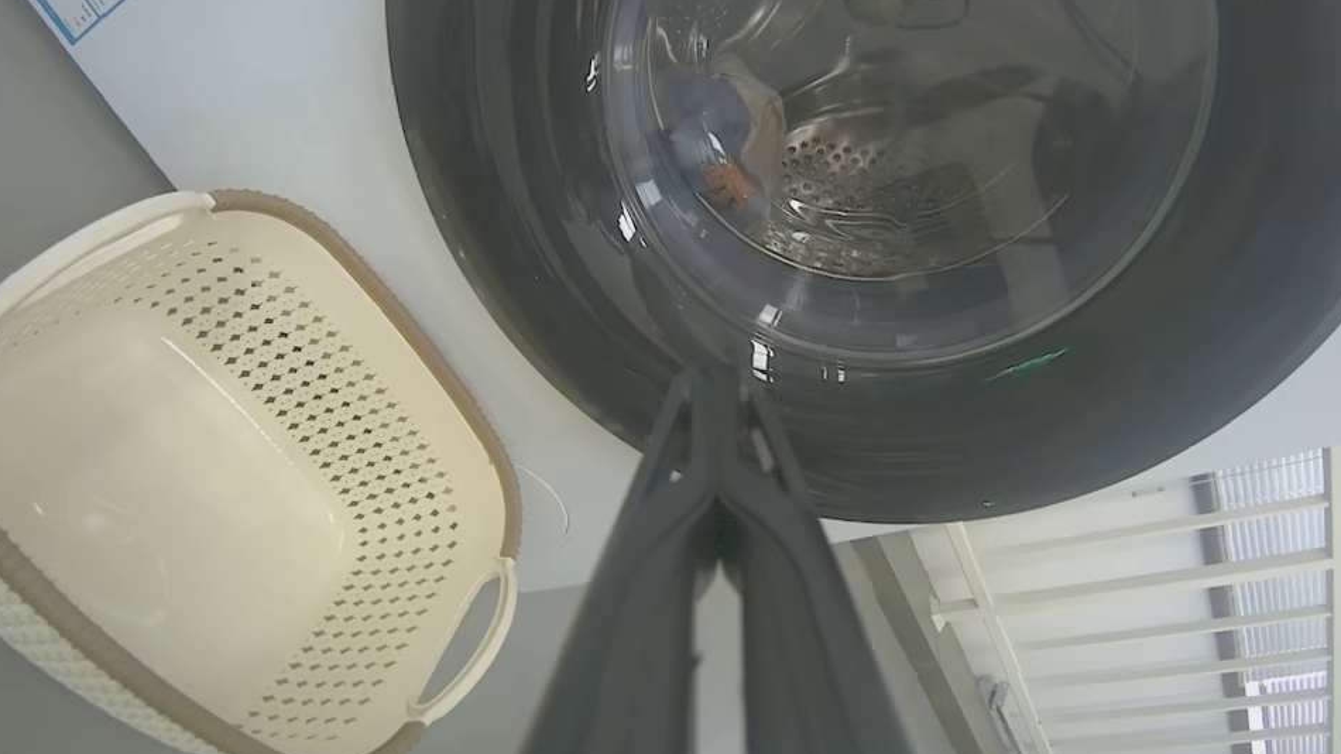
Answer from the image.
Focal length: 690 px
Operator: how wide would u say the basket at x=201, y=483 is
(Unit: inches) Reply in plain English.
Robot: The span of the basket at x=201, y=483 from edge to edge is 11.4 inches.
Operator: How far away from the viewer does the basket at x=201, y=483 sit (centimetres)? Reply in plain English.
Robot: The distance between the lens and the basket at x=201, y=483 is 43.4 centimetres.
